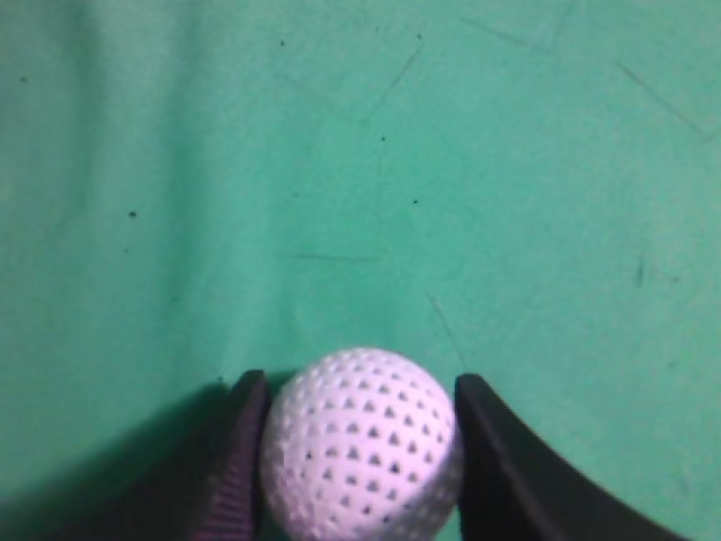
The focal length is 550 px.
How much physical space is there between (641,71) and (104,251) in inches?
6.33

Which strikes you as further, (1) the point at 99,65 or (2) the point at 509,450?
(1) the point at 99,65

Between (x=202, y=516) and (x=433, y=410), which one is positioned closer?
(x=202, y=516)

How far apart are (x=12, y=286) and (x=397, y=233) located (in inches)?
4.00

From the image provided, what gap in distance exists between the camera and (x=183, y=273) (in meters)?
0.15

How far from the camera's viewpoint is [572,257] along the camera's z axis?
5.88 inches

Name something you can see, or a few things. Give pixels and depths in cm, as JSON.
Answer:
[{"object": "ball", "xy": [361, 441], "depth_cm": 9.2}]

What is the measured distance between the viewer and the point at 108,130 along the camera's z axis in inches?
6.16

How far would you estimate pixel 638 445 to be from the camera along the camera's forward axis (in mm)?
139

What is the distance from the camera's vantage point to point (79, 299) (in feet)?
0.48

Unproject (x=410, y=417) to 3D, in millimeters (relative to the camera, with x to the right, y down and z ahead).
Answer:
(8, 29, 96)

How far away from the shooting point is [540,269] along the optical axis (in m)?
0.15

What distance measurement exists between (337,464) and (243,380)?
1.12 inches

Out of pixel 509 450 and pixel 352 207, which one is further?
pixel 352 207

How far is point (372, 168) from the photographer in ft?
0.51

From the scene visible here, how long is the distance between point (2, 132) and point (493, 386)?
15.1 centimetres

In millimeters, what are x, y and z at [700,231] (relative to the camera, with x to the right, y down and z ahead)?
(93, -5, 154)

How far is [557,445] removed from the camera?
13.9cm
